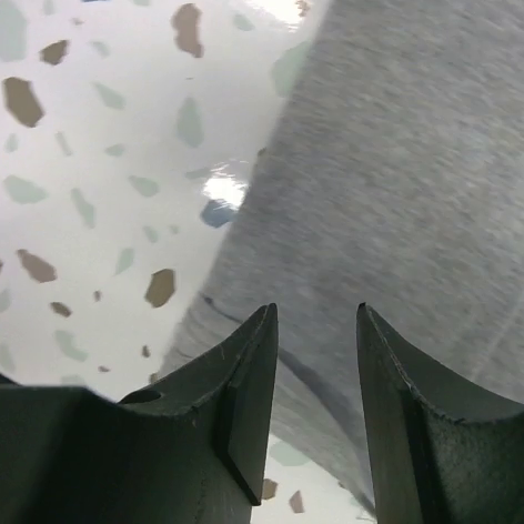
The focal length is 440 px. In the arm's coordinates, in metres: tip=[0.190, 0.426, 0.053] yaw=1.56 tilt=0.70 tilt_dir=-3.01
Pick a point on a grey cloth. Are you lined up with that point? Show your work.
Grey cloth: pixel (460, 177)
Spot straight below the gripper: (327, 289)
Offset right in the picture ≈ 0.052 m
Offset up in the picture ≈ 0.048 m
Picture right, in the arm's axes = (cos(yaw), sin(yaw)) = (cos(1.56), sin(1.56)) = (0.011, 1.000)
Picture up, in the arm's axes = (-sin(yaw), cos(yaw)) = (-1.000, 0.011)
Move = offset right · picture right + offset up · picture up = 0.052 · (0.011, 1.000) + 0.048 · (-1.000, 0.011) = (-0.047, 0.053) m
Target = tip + move = (0.190, 0.426) + (-0.047, 0.053) = (0.143, 0.479) m
Distance to move = √((-0.047)² + 0.053²) = 0.071 m
Lined up (within 0.02 m)? 0.071 ≥ 0.02, so no
